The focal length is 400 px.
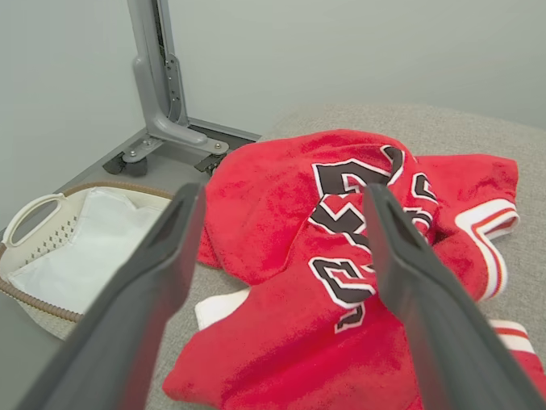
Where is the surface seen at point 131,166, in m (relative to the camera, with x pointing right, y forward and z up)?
(-0.318, 0.883, 0.087)

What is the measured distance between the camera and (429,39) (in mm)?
635

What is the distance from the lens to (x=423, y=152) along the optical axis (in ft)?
1.176

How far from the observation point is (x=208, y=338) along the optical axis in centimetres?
19.9

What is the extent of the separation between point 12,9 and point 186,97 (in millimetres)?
409

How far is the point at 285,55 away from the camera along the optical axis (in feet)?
2.479

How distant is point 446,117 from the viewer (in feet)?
1.380

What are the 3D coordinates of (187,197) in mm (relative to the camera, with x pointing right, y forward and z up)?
(-21, 98, 2)

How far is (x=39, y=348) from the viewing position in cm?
56.0

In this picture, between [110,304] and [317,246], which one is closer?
[110,304]

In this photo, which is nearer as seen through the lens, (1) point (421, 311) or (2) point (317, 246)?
(1) point (421, 311)

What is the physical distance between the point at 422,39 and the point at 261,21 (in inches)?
11.70

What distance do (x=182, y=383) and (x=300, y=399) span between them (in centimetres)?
5.4

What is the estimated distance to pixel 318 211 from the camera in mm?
263

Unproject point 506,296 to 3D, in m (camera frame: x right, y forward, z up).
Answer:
(0.141, 0.239, -0.055)

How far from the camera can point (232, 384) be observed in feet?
0.601

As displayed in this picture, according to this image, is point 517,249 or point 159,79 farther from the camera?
point 159,79

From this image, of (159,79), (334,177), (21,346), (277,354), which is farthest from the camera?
(159,79)

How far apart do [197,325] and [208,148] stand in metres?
0.708

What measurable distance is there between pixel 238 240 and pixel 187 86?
0.735 m

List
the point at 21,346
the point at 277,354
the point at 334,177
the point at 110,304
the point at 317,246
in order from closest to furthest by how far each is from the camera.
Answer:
1. the point at 110,304
2. the point at 277,354
3. the point at 317,246
4. the point at 334,177
5. the point at 21,346

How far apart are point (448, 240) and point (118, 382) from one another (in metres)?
0.185

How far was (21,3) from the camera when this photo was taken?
57.7 centimetres
